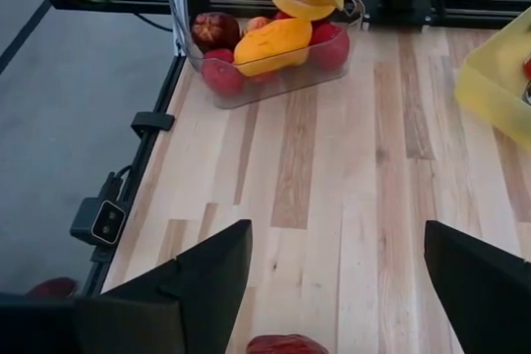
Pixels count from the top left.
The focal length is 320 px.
### Along the approach direction, how far must the gripper still advance to reach the red fruit at [330, 53]?
[a] 1656 mm
[b] 819 mm
[c] 405 mm
[d] 201 mm
c

### vertical offset of the red fruit at [330, 53] from the tool axis in the gripper's own frame?
[a] 63 mm up
[b] 63 mm down
a

